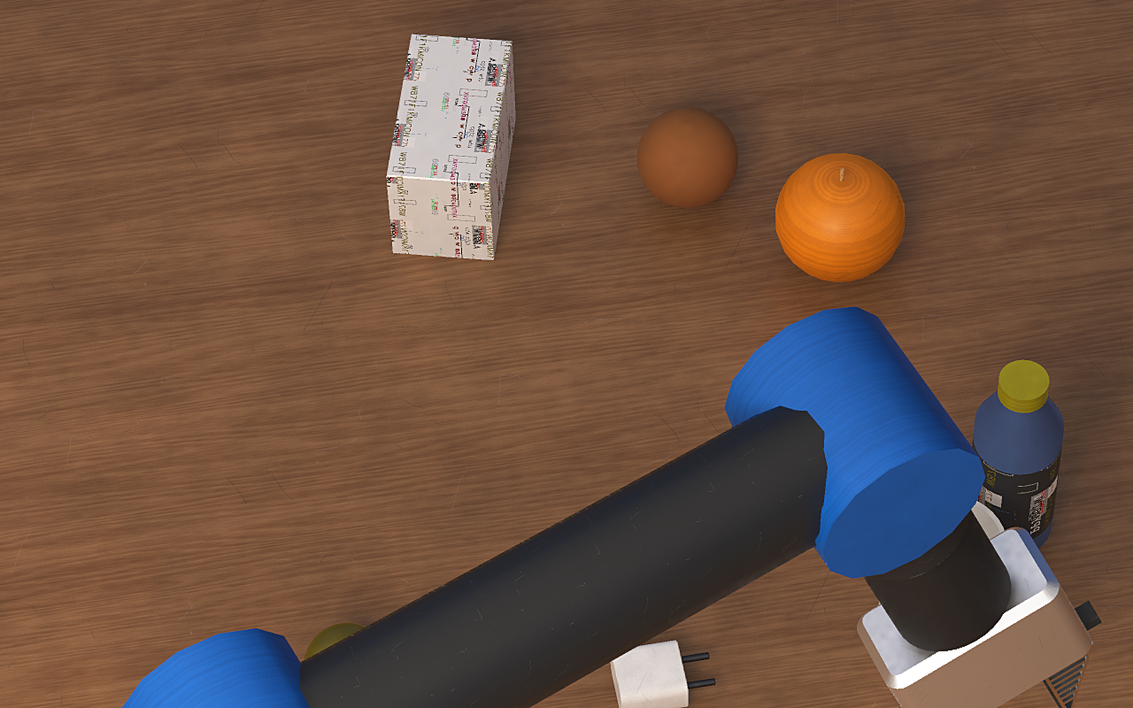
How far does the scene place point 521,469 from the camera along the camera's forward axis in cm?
269.0

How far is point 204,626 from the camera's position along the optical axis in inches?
103.29

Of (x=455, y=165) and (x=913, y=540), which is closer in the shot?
(x=913, y=540)

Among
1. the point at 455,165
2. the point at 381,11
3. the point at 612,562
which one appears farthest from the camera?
the point at 381,11

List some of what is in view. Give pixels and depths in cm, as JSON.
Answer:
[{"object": "ball", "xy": [687, 157], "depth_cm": 276.5}, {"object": "plug", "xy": [655, 676], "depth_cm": 256.6}]

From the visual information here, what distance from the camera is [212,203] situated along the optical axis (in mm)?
2826

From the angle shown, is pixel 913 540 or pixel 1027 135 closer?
pixel 913 540

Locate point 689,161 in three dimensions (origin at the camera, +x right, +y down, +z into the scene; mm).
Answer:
(80, -125, 2765)

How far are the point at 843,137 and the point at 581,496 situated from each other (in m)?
0.340

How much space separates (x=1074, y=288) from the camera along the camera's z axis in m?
2.768

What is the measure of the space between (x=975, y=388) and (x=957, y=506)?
2.295 ft

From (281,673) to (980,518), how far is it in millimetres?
790

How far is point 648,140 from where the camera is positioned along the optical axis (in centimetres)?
278.0

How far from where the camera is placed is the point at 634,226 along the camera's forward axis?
280.7 centimetres

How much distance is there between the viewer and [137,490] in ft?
8.814

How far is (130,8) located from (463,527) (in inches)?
19.60

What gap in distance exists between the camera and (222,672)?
1862 millimetres

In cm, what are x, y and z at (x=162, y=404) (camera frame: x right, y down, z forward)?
(-25.9, 3.2, 272.7)
